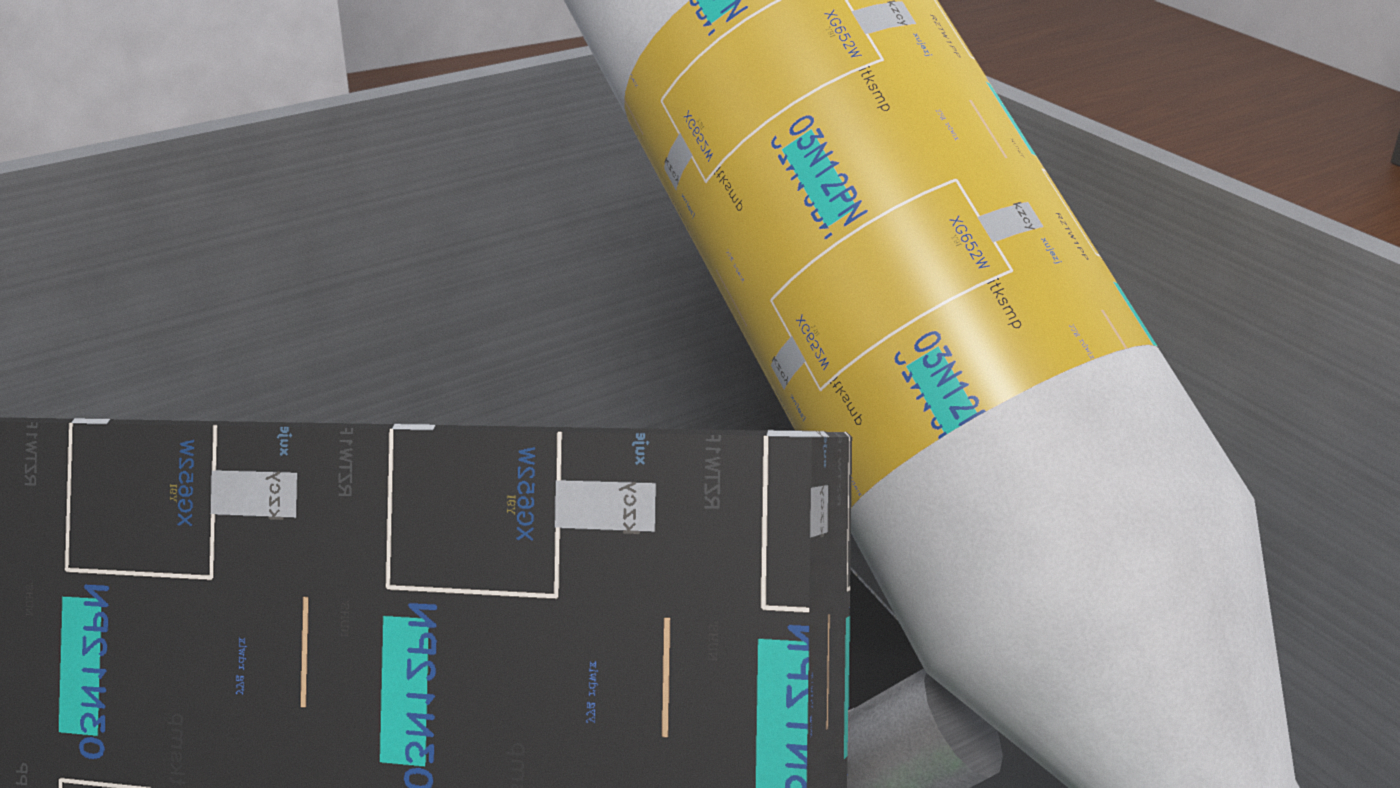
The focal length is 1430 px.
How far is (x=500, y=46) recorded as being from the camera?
2.874 metres

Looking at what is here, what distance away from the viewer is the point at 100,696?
25.3 cm

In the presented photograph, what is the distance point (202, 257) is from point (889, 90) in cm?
21.0

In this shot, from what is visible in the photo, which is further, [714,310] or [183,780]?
[714,310]

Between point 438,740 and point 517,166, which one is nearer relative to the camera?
point 438,740

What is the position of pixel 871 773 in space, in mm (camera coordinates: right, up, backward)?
(37, -82, -308)

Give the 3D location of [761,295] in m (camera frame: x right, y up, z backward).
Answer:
(0.013, 0.021, -0.304)

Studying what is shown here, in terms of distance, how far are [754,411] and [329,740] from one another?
13.14 inches

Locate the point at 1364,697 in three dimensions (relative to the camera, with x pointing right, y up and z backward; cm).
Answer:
(17.2, -7.9, -37.1)

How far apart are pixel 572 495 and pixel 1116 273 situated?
0.738 feet

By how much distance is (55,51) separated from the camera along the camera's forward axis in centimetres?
160.4

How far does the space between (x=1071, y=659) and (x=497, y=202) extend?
25.0 cm

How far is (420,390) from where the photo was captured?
46.5 centimetres

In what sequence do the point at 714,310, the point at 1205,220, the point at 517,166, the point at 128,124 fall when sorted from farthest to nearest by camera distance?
the point at 128,124 > the point at 714,310 > the point at 517,166 > the point at 1205,220

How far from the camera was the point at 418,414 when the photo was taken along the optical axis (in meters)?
0.469

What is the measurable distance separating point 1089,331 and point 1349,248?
0.097 m

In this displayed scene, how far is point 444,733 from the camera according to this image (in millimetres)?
234

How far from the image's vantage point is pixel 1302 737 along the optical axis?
392mm

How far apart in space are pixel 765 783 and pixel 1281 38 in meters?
3.060

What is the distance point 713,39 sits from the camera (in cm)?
30.5

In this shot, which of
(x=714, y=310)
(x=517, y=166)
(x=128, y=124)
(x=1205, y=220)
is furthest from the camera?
(x=128, y=124)

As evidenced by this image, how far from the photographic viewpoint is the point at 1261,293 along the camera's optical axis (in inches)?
14.21

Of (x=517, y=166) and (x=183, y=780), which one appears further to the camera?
(x=517, y=166)
